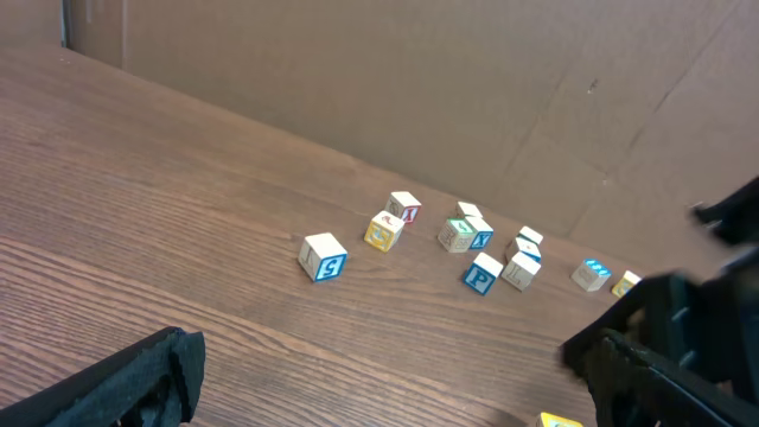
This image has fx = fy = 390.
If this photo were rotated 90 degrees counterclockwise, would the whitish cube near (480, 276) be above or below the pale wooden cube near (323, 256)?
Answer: above
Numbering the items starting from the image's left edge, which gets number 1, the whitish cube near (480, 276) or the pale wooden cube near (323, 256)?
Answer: the pale wooden cube
